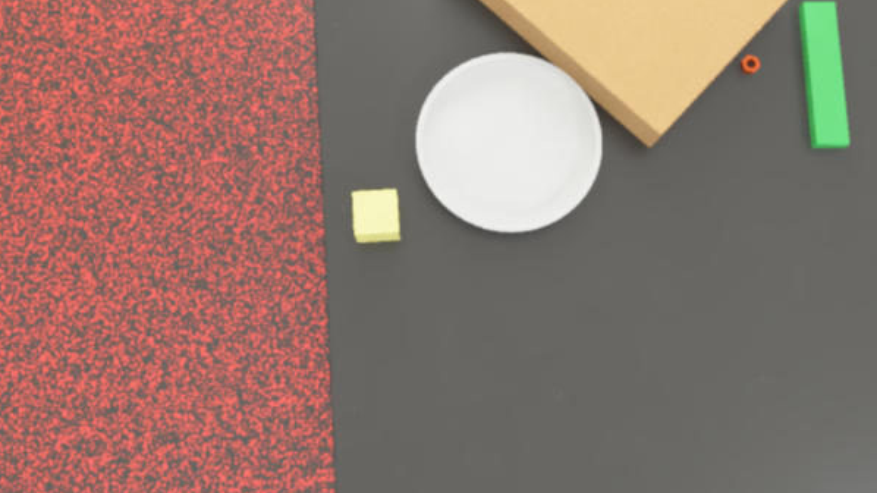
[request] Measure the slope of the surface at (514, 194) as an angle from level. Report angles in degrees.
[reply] 0 deg
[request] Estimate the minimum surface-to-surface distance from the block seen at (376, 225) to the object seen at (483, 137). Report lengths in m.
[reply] 0.026 m
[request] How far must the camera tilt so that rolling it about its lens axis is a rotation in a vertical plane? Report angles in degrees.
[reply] 80 deg
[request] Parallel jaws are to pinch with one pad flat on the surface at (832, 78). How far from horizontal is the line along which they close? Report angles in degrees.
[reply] 90 deg
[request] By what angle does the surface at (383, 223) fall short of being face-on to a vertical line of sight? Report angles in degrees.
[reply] 0 deg
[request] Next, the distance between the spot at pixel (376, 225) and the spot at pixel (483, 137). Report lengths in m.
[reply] 0.117 m
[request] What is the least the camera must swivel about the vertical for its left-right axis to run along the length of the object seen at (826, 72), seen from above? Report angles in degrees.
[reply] 89 deg
